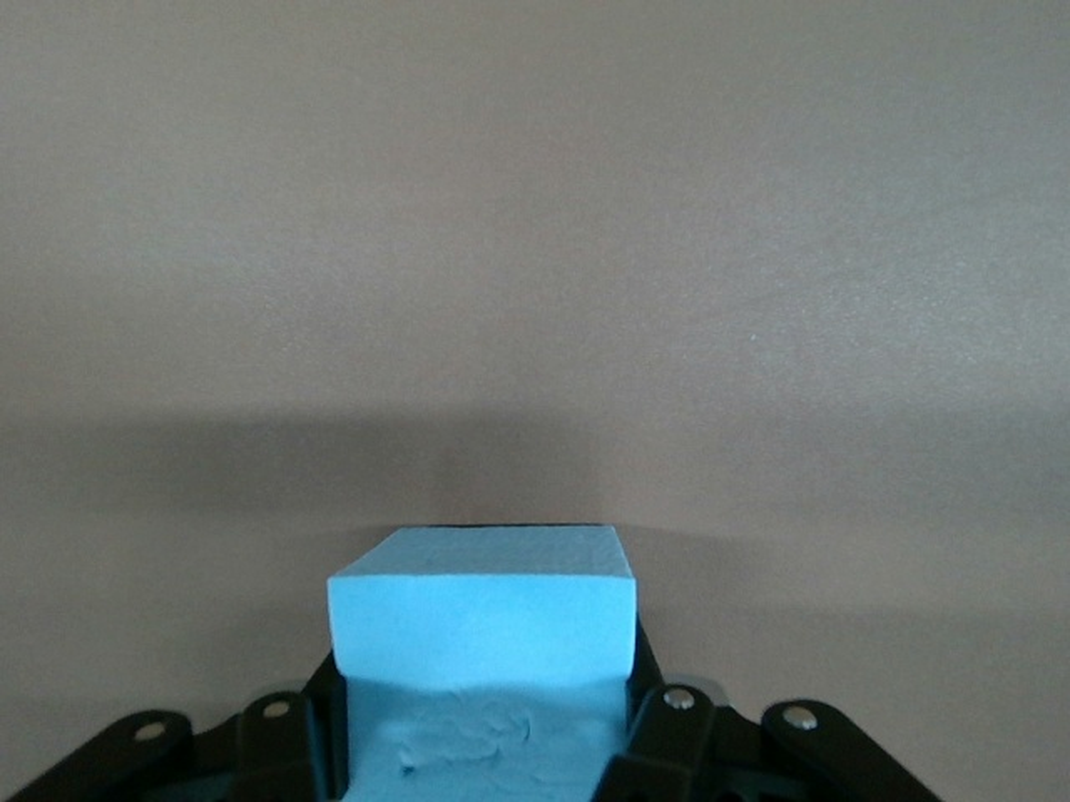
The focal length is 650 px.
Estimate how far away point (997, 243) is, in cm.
17.3
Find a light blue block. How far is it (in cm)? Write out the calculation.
Pixel: (485, 642)
Edges: (338, 664), (631, 664)
Apparent span = 631 - 338 = 293 px
True span: about 5.7 cm
Distance = focal length * true span / apparent span = 650 * 5.7 / 293 = 12.6 cm
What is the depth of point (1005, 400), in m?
0.173
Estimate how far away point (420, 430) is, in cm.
18.9
